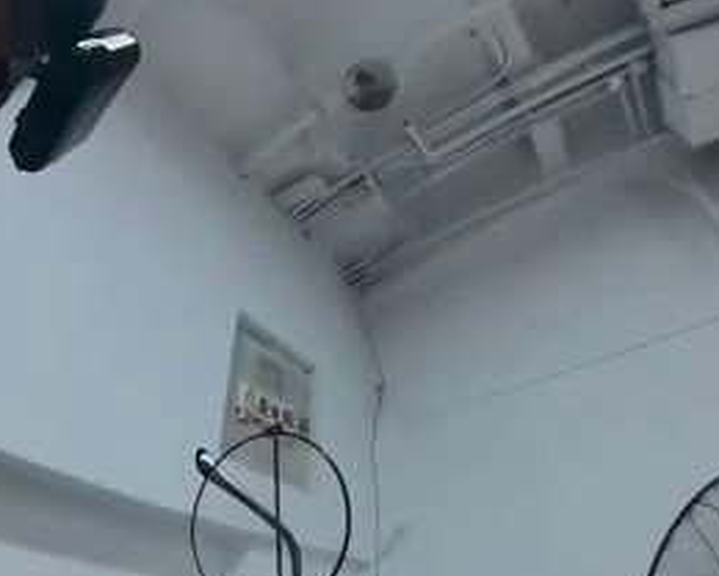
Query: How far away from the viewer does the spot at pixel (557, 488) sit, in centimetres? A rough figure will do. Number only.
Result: 138
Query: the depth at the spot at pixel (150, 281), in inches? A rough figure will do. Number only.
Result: 47
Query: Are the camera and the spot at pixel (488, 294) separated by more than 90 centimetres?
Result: Yep.
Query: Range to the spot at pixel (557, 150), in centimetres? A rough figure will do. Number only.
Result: 218
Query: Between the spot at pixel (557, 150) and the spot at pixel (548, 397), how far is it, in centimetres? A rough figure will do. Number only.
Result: 131
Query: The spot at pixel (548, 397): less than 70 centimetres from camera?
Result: Nope.
